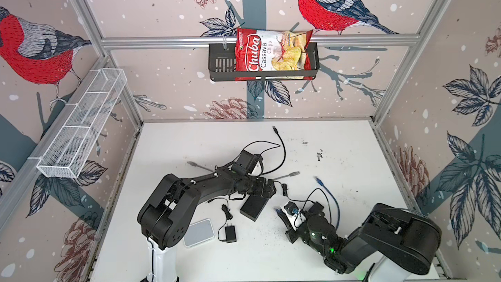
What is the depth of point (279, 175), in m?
1.037
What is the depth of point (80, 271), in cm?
83.8
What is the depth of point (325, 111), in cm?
127.4
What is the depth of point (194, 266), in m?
0.826
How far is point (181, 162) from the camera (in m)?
1.090
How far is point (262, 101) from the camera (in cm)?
123.1
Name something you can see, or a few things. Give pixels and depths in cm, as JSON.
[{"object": "black power adapter with cord", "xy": [230, 232], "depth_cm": 85.8}, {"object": "white wire mesh shelf", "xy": [72, 142], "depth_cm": 74.5}]
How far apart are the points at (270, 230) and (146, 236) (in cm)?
47.2
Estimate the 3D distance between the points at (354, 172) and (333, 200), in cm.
18.0
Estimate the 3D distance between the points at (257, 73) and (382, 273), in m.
0.707
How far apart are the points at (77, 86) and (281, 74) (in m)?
0.710
